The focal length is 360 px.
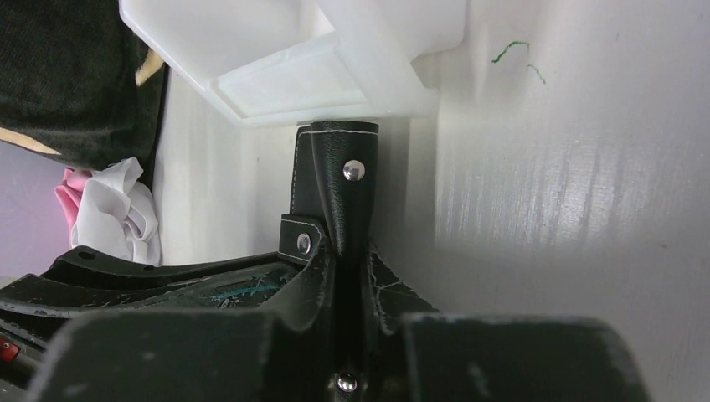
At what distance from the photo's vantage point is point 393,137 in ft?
0.450

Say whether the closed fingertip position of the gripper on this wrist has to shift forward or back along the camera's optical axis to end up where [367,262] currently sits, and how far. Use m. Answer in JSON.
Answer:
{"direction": "back", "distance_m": 0.038}

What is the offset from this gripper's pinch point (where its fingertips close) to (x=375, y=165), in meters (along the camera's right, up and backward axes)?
(0.009, 0.029, 0.031)

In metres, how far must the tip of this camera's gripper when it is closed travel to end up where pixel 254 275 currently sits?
0.052

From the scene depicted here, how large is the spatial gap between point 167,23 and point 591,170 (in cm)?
15.8

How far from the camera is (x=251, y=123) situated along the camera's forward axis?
163 mm

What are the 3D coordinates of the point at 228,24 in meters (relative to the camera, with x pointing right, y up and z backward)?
(-0.055, 0.079, -0.161)

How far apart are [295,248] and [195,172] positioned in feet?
0.720

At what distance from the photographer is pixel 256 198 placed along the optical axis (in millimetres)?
235

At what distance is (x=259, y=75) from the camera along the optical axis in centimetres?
12.7

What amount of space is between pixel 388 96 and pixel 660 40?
0.193 ft

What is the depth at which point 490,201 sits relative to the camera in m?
0.107

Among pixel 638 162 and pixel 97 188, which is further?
pixel 97 188

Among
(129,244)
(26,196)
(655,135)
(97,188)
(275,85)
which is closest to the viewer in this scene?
(655,135)

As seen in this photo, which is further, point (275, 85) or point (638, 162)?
point (275, 85)

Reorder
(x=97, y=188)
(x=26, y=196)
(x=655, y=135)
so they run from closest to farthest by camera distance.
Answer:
(x=655, y=135), (x=97, y=188), (x=26, y=196)

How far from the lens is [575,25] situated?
0.287ft

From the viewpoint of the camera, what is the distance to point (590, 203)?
0.087 meters

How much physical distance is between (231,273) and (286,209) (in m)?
0.048

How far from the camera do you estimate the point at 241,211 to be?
25.6cm

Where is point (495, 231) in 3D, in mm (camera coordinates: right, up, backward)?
(42, -9, -107)

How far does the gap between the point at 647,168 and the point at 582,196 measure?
0.046 feet

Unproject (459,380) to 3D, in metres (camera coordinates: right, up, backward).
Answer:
(0.009, -0.015, -0.030)

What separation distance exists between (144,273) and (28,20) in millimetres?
318

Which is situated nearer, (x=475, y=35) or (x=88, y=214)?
(x=475, y=35)

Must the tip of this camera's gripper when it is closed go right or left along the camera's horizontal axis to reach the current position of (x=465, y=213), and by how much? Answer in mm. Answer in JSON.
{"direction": "right", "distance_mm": 37}

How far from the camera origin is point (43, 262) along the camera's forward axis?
540 mm
